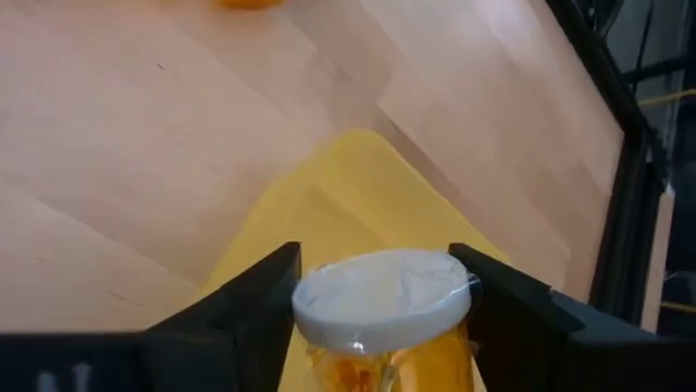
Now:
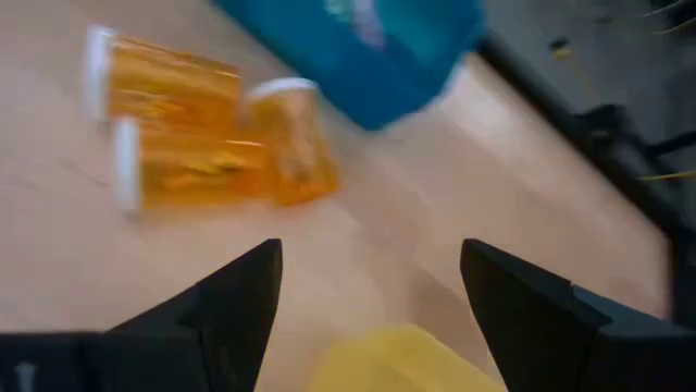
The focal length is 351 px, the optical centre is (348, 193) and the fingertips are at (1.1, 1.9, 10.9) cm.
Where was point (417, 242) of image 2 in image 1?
[380, 82]
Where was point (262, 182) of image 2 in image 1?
out of view
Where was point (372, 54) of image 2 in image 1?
out of view
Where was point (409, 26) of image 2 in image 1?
out of view
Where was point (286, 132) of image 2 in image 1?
out of view
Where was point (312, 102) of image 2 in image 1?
out of view
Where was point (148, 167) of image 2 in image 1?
out of view
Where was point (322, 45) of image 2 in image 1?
out of view
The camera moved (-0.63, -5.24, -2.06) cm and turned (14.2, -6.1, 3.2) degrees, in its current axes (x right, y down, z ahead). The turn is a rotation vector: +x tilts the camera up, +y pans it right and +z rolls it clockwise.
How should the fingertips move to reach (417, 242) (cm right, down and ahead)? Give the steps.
Same point in image 1: (380, 82)
Lens distortion: small
Without the rotation = (380, 82) rotated by (-14.2, 6.1, -3.2) degrees = (412, 169)
Parallax in y = 169 - 242 = -73 px
Pixels from centre = 169 - 193 = -24 px
Depth = (focal length * move down - pixels from centre * move ahead) / parallax = (351 * (-5.24) - (-24) * (-2.06)) / (-73) = (-1839.24 - 49.44) / (-73) = -1888.68 / (-73) = 25.9 cm
Right of the camera = (x - centre x) * depth / focal length = (417 - 348) * 25.9 / 351 = 5.1 cm
Down from the camera = (y - centre y) * depth / focal length = (242 - 193) * 25.9 / 351 = 3.6 cm
Offset = (right, down, depth) - fingertips = (5.1, 3.6, 25.9) - (1.1, 1.9, 10.9) = (4.0, 1.7, 15.0) cm
If I closed now, would that point be between the fingertips? no
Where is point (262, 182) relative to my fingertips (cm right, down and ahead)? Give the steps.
Same point in image 1: out of view, so can't triangulate
Depth by eye: about 20.8 cm
Right of the camera = (x - centre x) * depth / focal length = (262 - 348) * 20.8 / 351 = -5.1 cm
Down from the camera = (y - centre y) * depth / focal length = (182 - 193) * 20.8 / 351 = -0.7 cm
Offset = (right, down, depth) - fingertips = (-5.1, -0.7, 20.8) - (1.1, 1.9, 10.9) = (-6.2, -2.6, 9.9) cm
If I closed now, would that point be between the fingertips? no
